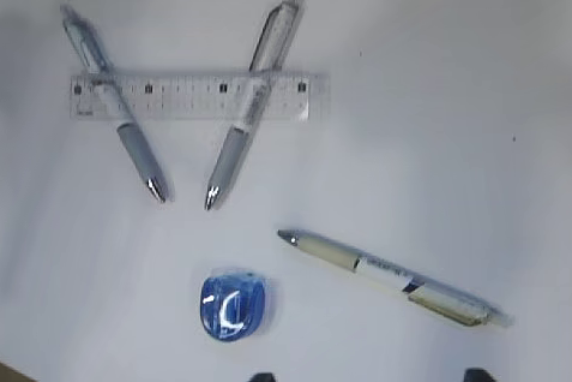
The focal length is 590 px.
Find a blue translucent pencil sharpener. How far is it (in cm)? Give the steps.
Position in the image: (232, 308)
Opposite edges: (233, 270), (233, 340)
Apparent size = 340 - 270 = 70 px
Physical size ~ 4.4 cm
Depth = focal length * physical size / apparent size = 590 * 4.4 / 70 = 37.1 cm
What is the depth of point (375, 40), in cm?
35.9
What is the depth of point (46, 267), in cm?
40.5
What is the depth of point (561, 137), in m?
0.338
